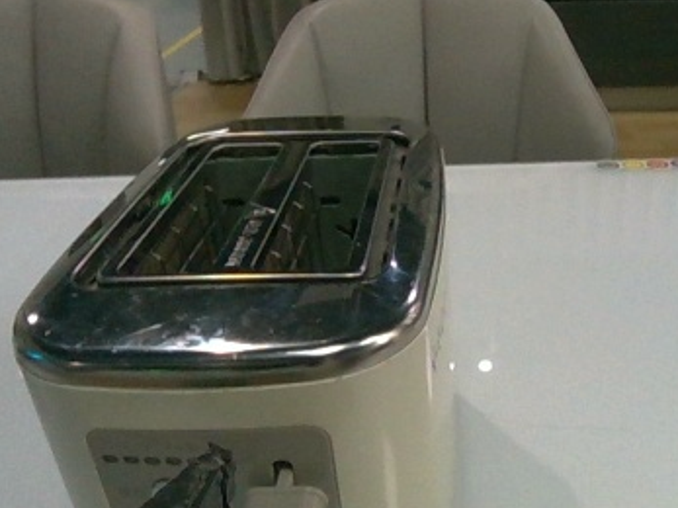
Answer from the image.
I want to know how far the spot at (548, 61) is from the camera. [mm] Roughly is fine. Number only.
963

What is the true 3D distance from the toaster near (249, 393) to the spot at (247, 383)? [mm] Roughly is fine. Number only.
4

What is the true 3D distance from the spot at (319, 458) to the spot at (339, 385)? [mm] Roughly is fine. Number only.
30

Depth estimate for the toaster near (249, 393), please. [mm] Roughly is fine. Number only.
258

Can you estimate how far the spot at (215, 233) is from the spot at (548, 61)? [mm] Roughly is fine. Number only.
676

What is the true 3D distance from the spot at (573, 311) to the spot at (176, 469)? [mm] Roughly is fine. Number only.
397

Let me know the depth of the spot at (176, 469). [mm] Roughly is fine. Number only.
277

